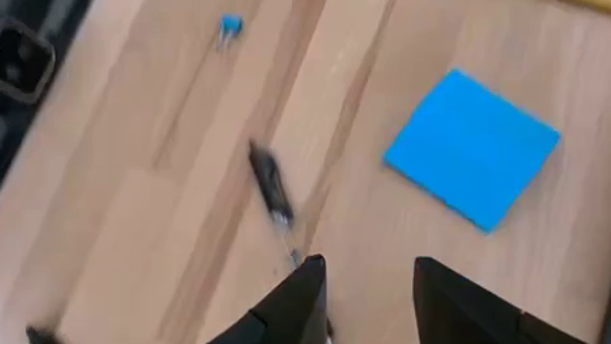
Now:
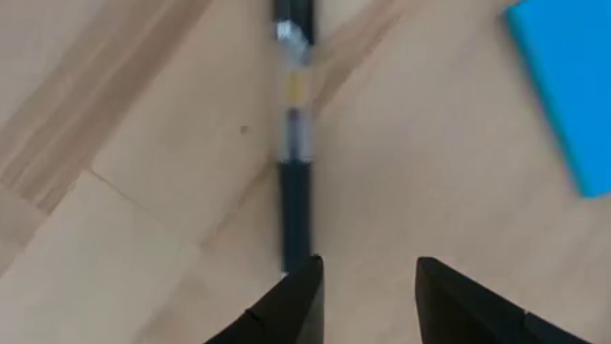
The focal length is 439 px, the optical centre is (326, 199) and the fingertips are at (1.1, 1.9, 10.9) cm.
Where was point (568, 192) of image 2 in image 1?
[475, 234]
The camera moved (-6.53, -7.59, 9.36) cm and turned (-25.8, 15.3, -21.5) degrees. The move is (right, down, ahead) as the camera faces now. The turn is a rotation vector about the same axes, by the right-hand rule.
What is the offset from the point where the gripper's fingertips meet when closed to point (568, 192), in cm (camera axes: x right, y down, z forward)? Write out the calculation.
In image 1: (475, 234)
Lens distortion: small
With the camera's turn undone = (475, 234) rotated by (25.8, -15.3, 21.5) degrees = (372, 67)
Disparity in x = 372 - 568 = -196 px
Pixels from centre = 372 - 326 = 46 px
Depth = (focal length × move right - pixels from centre × move ahead) / disparity = (439 × (-6.53) - 46 × 9.36) / (-196) = (-2866.67 - 430.56) / (-196) = -3297.23 / (-196) = 16.8 cm
Right of the camera = (x - centre x) × depth / focal length = (568 - 326) × 16.8 / 439 = 9.3 cm
Down from the camera = (y - centre y) × depth / focal length = (192 - 199) × 16.8 / 439 = -0.3 cm
From the fingertips = (right, down, depth) - fingertips = (9.3, -0.3, 16.8) - (1.1, 1.9, 10.9) = (8.2, -2.2, 5.9) cm
Would the fingertips close on that exact spot? no
